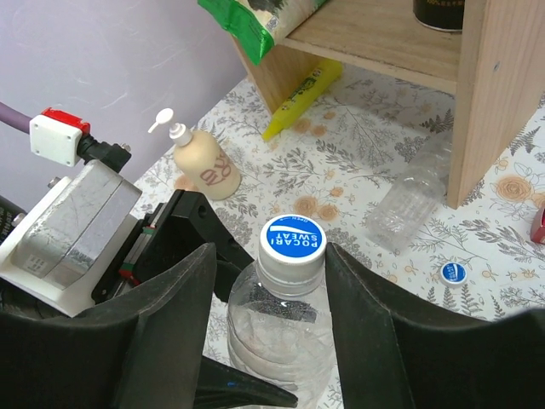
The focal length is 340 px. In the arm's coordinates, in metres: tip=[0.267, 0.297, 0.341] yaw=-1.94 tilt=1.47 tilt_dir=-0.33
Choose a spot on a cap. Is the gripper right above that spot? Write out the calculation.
Cap: pixel (292, 239)
Where the gripper would land: (269, 251)
Error right in the image ≈ 0.012 m
Error up in the image ≈ 0.002 m
Image right, in the arm's axes = (cos(yaw), sin(yaw)) = (cos(-1.94), sin(-1.94)) = (-0.361, -0.933)
Image up, in the arm's axes = (-sin(yaw), cos(yaw)) = (0.933, -0.361)
Move = error right × image right + error up × image up = 0.012 × (-0.361, -0.933) + 0.002 × (0.933, -0.361) = (-0.002, -0.012) m
Target = tip + move = (0.267, 0.297) + (-0.002, -0.012) = (0.265, 0.285) m
Length of the move = √((-0.002)² + (-0.012)²) = 0.012 m
Lined up (within 0.02 m)? 0.012 < 0.02, so yes
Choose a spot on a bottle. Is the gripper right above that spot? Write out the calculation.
Bottle: pixel (278, 317)
Where the gripper would land: (269, 251)
Error right in the image ≈ -0.007 m (measured parallel to the ground, though from here the point appears right of the landing spot)
Error up in the image ≈ -0.022 m
Image right, in the arm's axes = (cos(yaw), sin(yaw)) = (cos(-1.94), sin(-1.94)) = (-0.361, -0.933)
Image up, in the arm's axes = (-sin(yaw), cos(yaw)) = (0.933, -0.361)
Move = error right × image right + error up × image up = -0.007 × (-0.361, -0.933) + (-0.022) × (0.933, -0.361) = (-0.018, 0.014) m
Target = tip + move = (0.267, 0.297) + (-0.018, 0.014) = (0.249, 0.311) m
Length of the move = √((-0.018)² + 0.014²) = 0.023 m
Lined up (within 0.02 m)? 0.023 ≥ 0.02, so no
